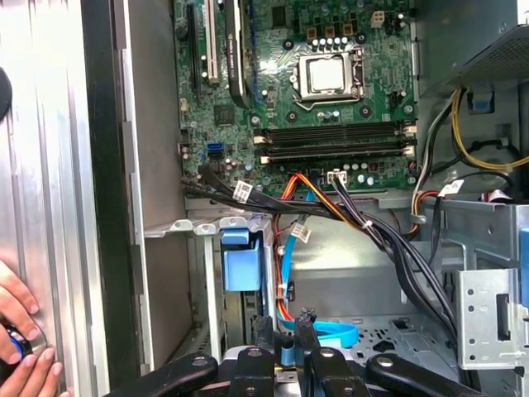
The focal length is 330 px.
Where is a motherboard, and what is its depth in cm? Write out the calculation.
Position in the image: (293, 86)
Edges: (179, 97), (414, 97)
Size in the image = 414 − 179 = 235 px
True size ≈ 24.9 cm
Distance = focal length × true size ÷ size in the image = 330 × 24.9 ÷ 235 = 35.0 cm
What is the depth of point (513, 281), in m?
0.19
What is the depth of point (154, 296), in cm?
27.0
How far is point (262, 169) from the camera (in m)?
0.35
